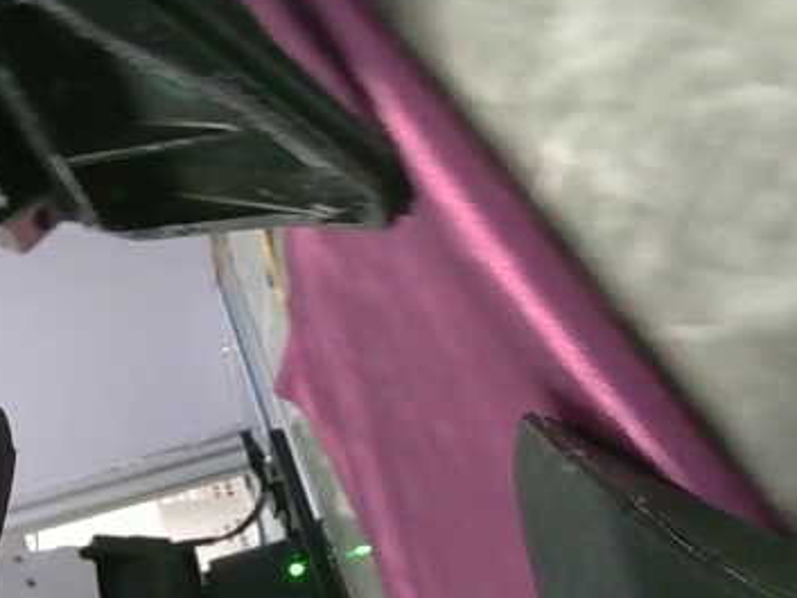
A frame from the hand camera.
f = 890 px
the cloth at pixel (450, 323) less than 5 cm from the end effector fingertips

no

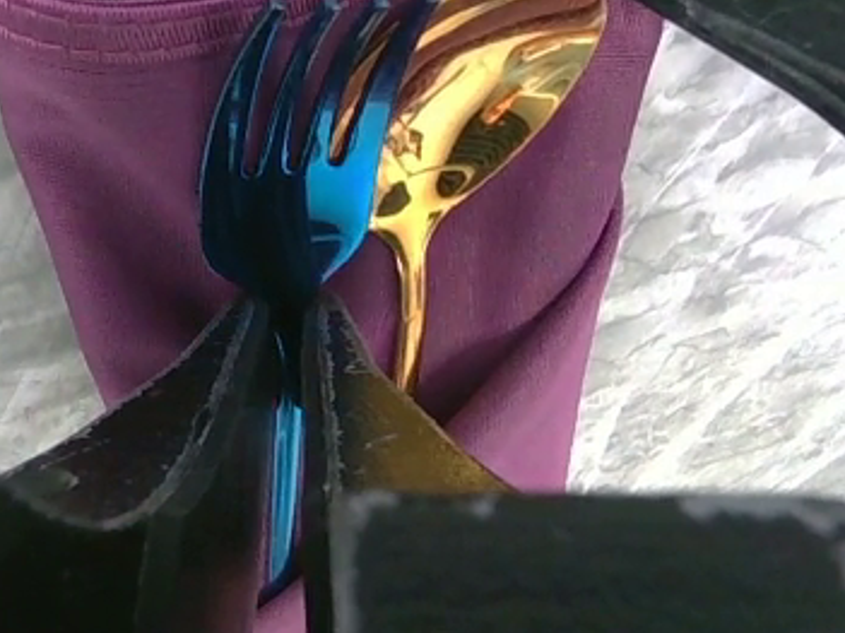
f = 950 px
the gold spoon at pixel (509, 42) less than 10 cm from the end effector fingertips

yes

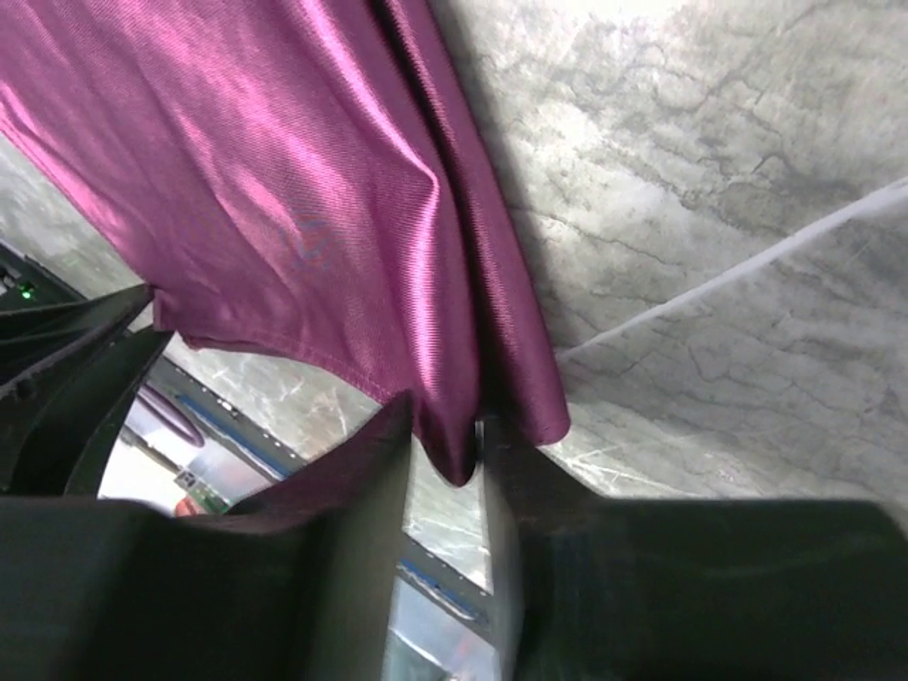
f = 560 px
the cloth at pixel (275, 156) less than 10 cm from the end effector fingertips

yes

